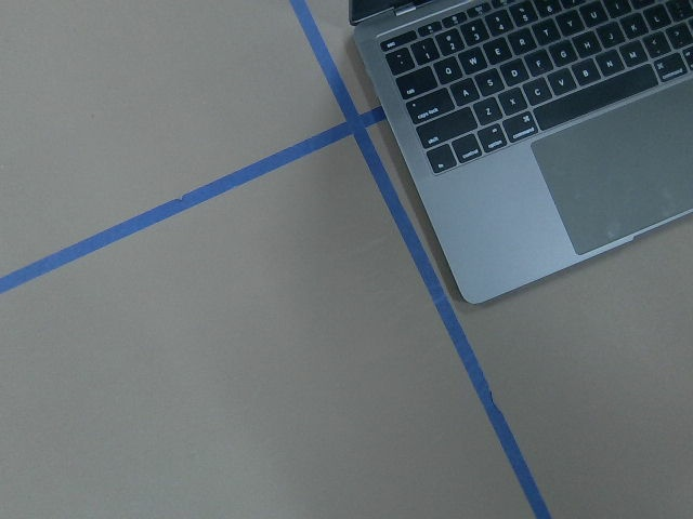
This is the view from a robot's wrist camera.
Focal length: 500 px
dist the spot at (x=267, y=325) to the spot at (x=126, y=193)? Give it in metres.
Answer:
0.135
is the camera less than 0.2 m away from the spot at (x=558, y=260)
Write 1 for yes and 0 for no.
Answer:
0
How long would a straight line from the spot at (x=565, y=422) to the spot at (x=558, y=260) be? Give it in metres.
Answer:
0.112
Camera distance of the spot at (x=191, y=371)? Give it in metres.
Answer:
0.343
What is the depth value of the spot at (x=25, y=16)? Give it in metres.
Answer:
0.354
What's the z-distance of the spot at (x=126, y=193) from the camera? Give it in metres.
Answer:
0.349
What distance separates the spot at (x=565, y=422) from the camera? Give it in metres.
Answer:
0.347
